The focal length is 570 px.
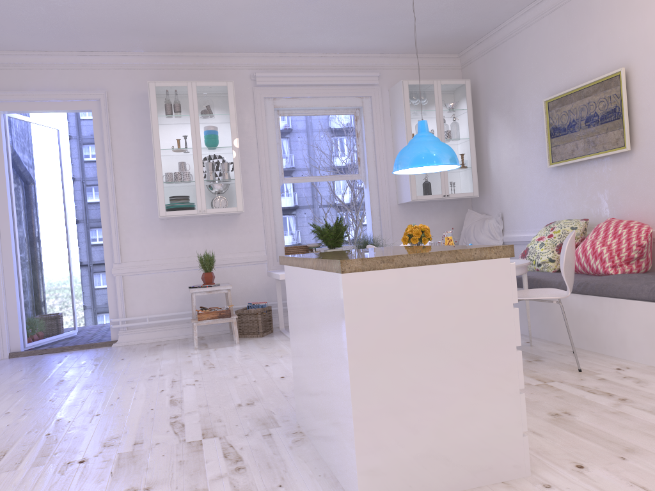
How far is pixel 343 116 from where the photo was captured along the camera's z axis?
6.49 m

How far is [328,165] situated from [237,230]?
129 cm

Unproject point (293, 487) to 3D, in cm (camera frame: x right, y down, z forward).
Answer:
(-13, 90, 212)

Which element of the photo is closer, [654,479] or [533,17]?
[654,479]

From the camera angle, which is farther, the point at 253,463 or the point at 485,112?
the point at 485,112

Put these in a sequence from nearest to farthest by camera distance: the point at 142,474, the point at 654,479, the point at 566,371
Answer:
the point at 654,479
the point at 142,474
the point at 566,371

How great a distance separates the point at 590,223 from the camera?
15.9 feet

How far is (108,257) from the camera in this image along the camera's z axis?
5.74 metres

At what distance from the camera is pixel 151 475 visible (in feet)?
7.67

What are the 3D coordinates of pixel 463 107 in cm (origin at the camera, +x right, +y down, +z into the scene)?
(151, -153, 629)

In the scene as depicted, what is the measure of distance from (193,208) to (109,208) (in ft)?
2.94

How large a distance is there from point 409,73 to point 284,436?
4.97 metres

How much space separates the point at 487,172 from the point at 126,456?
196 inches

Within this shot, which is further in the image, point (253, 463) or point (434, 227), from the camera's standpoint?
point (434, 227)

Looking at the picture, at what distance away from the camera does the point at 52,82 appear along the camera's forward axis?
5.57 metres

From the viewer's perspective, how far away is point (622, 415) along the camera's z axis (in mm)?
2596

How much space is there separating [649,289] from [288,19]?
147 inches

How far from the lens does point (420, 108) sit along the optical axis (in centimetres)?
615

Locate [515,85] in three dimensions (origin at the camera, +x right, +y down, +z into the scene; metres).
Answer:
(1.89, -1.61, 5.72)

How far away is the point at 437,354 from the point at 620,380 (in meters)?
1.75

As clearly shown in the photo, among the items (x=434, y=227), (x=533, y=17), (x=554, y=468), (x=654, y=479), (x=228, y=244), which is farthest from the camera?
(x=434, y=227)

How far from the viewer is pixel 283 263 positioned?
2.89 metres

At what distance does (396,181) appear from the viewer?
6.46m
